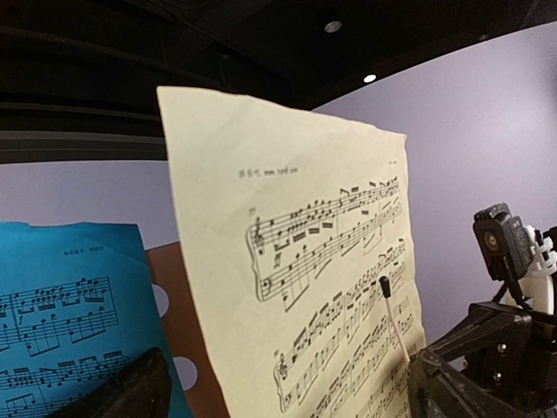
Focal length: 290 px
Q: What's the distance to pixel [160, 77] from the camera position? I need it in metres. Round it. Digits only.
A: 2.22
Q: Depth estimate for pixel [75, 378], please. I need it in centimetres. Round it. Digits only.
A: 10
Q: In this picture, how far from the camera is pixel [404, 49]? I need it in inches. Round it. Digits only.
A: 104
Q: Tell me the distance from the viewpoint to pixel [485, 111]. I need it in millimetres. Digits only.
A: 476
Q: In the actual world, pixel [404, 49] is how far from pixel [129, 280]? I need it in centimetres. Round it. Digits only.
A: 340
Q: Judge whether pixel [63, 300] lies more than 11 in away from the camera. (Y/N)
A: N
